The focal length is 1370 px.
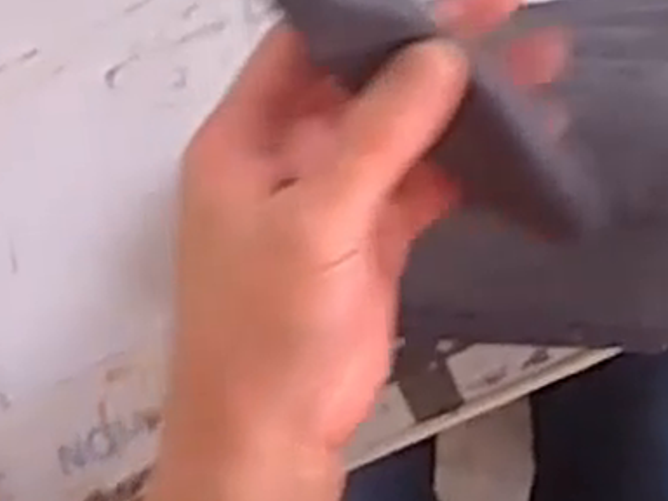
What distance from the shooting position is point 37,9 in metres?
0.581

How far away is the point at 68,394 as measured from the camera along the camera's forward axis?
561 millimetres

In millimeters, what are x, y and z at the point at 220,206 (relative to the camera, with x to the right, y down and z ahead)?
(-31, -12, 374)

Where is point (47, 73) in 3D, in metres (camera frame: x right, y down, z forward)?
(-0.121, -0.075, 0.576)

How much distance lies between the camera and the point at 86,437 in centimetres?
56.0

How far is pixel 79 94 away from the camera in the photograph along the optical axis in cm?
57.4

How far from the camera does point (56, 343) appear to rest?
22.16 inches

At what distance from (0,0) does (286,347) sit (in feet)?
0.954

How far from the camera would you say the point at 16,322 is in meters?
0.564

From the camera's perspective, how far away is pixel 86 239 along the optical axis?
0.567 meters

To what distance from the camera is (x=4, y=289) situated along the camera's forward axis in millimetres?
566

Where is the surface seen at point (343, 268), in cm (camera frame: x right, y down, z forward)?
(0.2, 0.5, 36.4)

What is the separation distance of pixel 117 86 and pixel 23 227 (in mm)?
71

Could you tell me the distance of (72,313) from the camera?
0.565 metres
